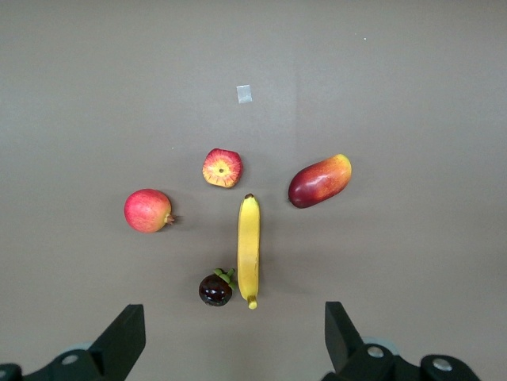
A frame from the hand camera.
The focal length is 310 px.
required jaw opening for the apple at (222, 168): 6.4cm.
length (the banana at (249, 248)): 18.4cm.
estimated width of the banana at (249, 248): 4.0cm.
